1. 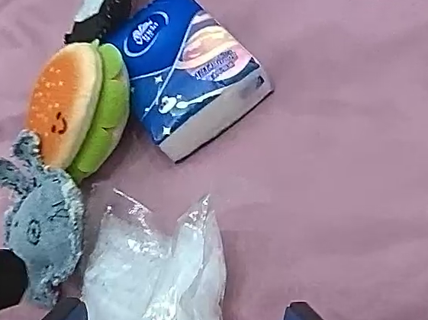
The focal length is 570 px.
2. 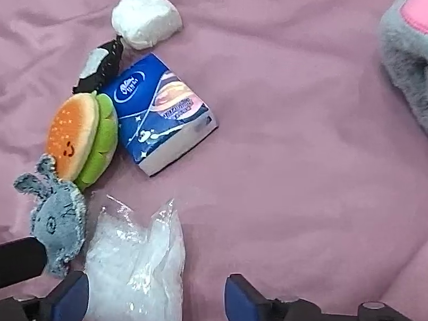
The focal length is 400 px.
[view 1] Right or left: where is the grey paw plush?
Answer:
left
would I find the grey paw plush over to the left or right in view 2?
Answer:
left
